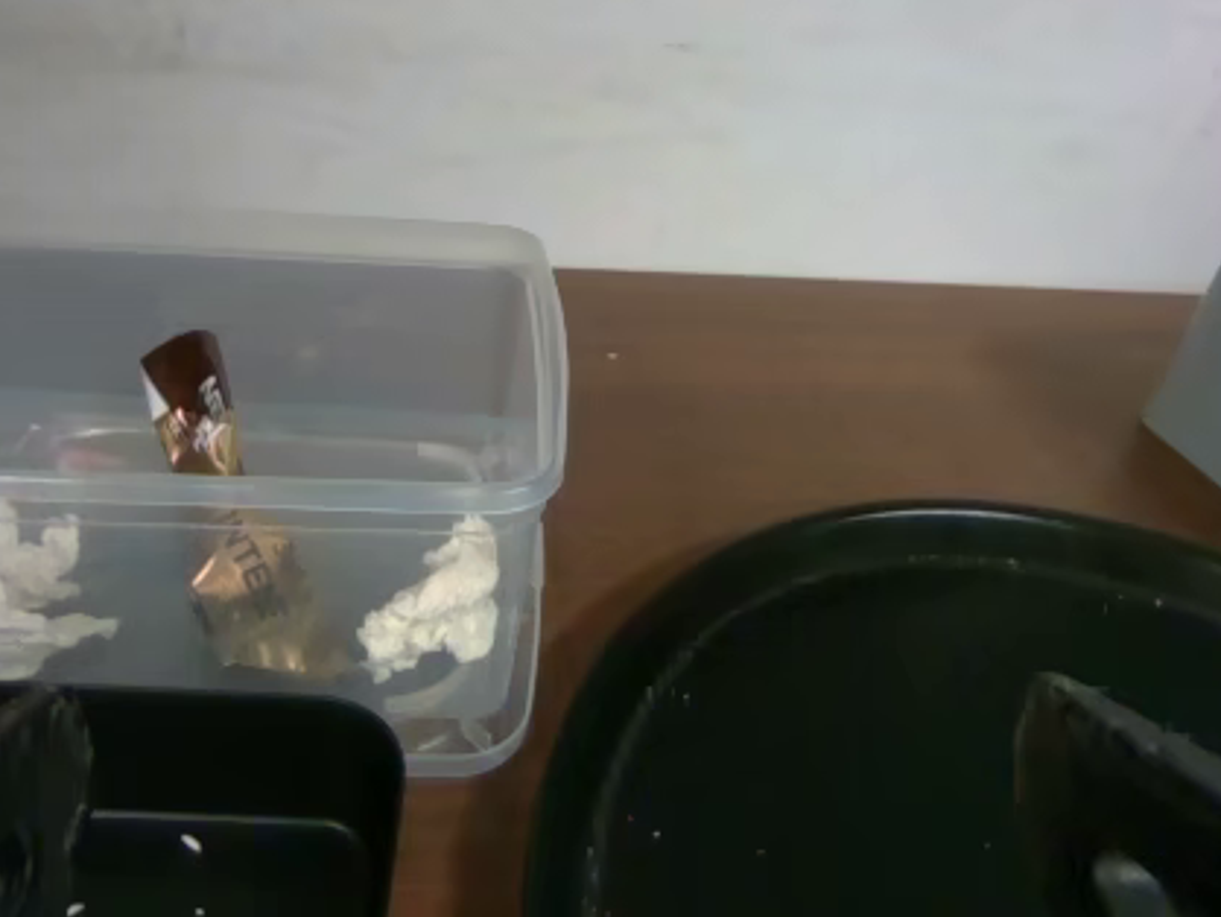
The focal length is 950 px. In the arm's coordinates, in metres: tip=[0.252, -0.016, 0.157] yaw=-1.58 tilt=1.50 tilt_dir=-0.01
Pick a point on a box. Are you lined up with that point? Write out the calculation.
Box: pixel (354, 278)
Going straight down, the gripper lands: below the picture
Error right in the picture ≈ -0.080 m
Error up in the picture ≈ 0.302 m
Picture right, in the arm's axes = (cos(yaw), sin(yaw)) = (cos(-1.58), sin(-1.58)) = (-0.009, -1.000)
Picture up, in the arm's axes = (-sin(yaw), cos(yaw)) = (1.000, -0.009)
Move = error right · picture right + error up · picture up = -0.080 · (-0.009, -1.000) + 0.302 · (1.000, -0.009) = (0.303, 0.077) m
Target = tip + move = (0.252, -0.016) + (0.303, 0.077) = (0.555, 0.061) m
Distance to move = √(0.303² + 0.077²) = 0.313 m
Lined up (within 0.02 m)? 0.313 ≥ 0.02, so no
